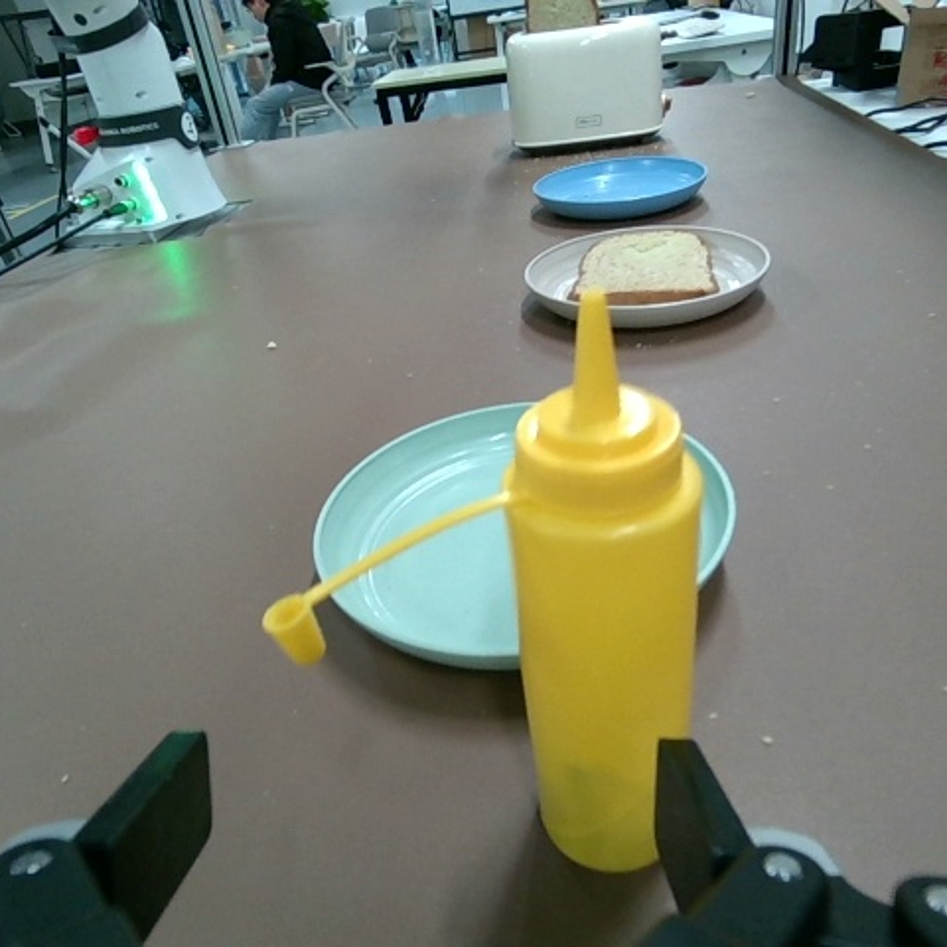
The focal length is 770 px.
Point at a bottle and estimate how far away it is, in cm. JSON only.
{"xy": [600, 482], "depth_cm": 16.0}
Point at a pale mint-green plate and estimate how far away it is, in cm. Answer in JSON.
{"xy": [438, 600], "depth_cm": 34.6}
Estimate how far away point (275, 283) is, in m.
0.790
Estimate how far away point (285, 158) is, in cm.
143.0
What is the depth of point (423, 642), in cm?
29.2
